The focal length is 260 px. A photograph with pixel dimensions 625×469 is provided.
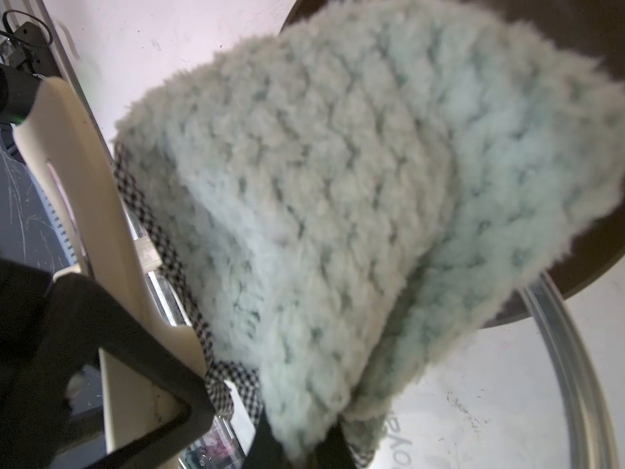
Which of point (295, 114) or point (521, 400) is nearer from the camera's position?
point (295, 114)

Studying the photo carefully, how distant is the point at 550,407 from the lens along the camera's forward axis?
30.8 centimetres

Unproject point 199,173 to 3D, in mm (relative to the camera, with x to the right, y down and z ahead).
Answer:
(-26, -13, 59)

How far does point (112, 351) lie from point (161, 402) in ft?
0.114

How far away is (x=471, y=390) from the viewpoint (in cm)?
31.6

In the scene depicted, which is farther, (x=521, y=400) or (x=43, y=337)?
(x=521, y=400)

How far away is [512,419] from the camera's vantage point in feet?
1.034

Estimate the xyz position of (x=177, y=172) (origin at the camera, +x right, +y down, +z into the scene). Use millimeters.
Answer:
(-34, -14, 64)

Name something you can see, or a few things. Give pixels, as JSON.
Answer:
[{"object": "cloth", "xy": [324, 203]}]

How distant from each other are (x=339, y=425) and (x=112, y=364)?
0.080 metres

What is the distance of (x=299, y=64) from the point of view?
0.062 m

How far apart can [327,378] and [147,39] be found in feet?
1.366

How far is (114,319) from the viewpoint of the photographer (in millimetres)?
85

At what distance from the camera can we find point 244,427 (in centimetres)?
36.9

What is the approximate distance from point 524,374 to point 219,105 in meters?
0.395

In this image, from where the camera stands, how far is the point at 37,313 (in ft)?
0.232

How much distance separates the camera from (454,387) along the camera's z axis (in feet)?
1.044
